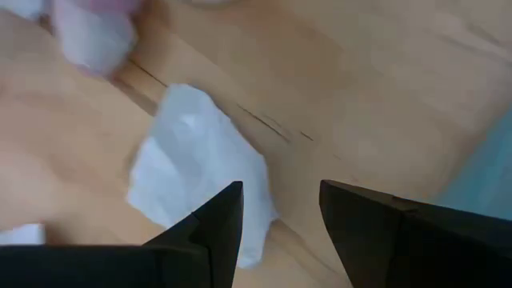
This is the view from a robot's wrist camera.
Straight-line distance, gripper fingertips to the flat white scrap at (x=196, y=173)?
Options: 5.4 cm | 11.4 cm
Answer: 5.4 cm
